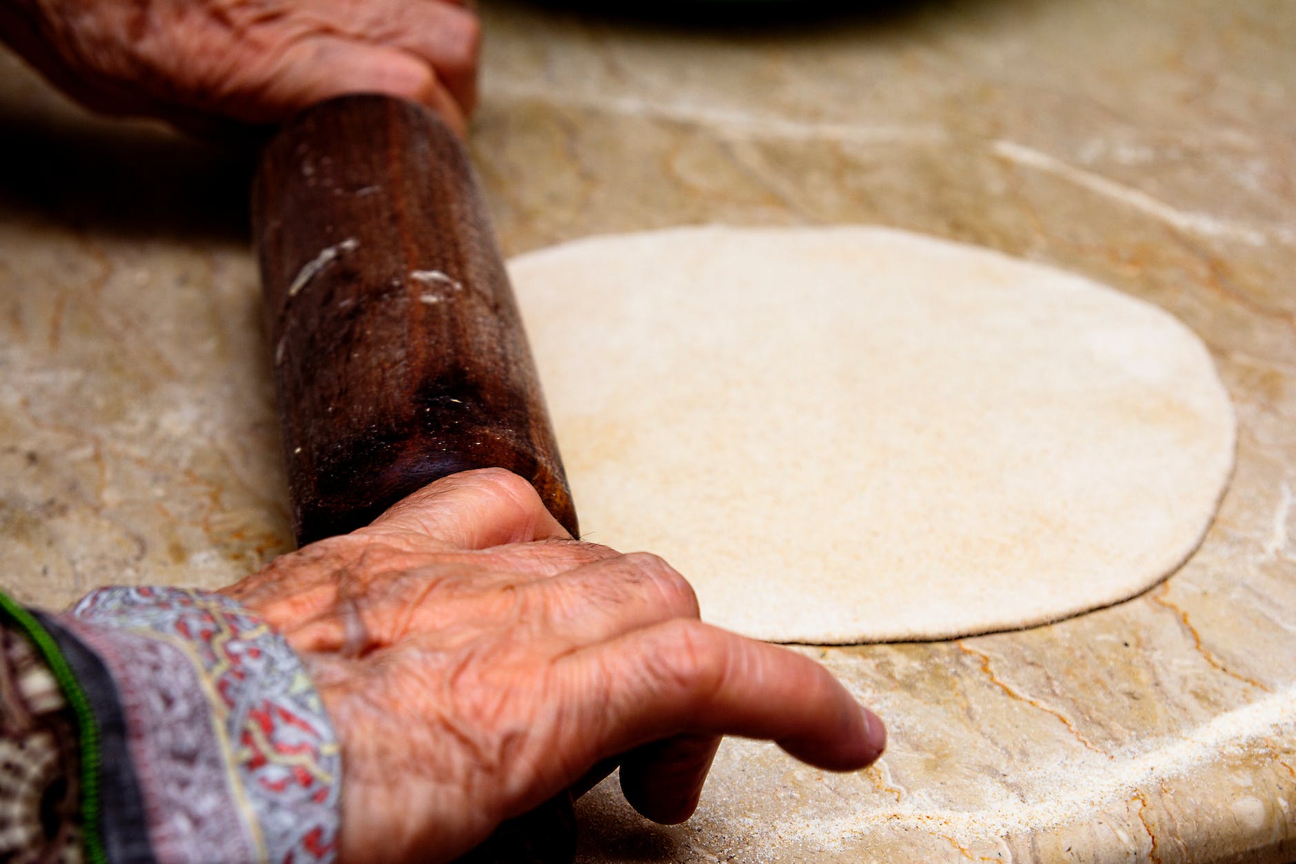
1. Give the depth of the raw chapati dough at (874, 425) relative to the camera. Report lengths in centimeters.
44.9 cm
